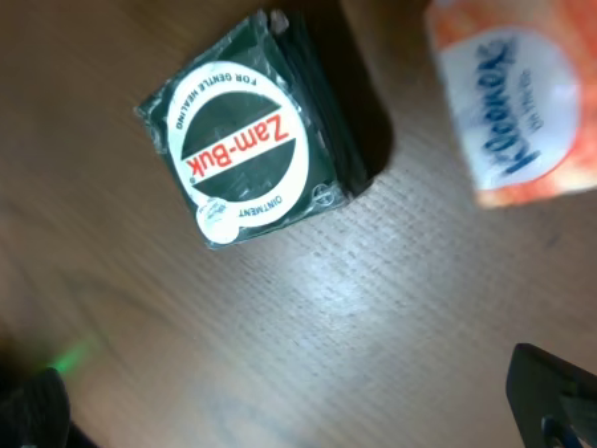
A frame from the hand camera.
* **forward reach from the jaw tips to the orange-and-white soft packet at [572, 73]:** 1.0in
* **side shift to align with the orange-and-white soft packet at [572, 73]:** 2.5in right
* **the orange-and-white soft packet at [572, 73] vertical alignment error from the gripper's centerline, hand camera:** 2.6in up
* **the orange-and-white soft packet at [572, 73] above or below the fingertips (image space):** above
